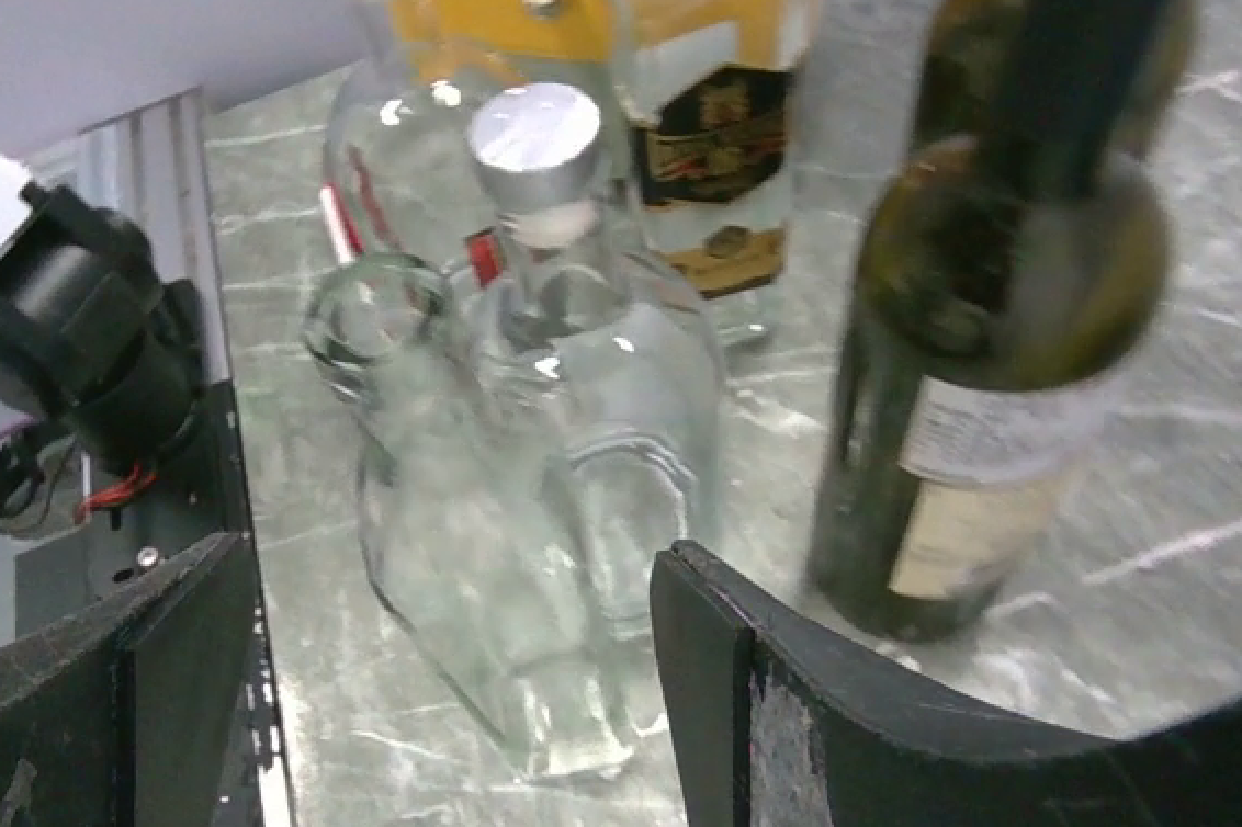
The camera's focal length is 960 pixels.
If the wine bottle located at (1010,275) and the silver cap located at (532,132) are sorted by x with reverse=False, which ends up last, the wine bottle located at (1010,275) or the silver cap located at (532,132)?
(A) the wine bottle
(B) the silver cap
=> (A) the wine bottle
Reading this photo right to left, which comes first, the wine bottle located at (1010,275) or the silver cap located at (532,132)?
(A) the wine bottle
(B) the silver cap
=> (A) the wine bottle
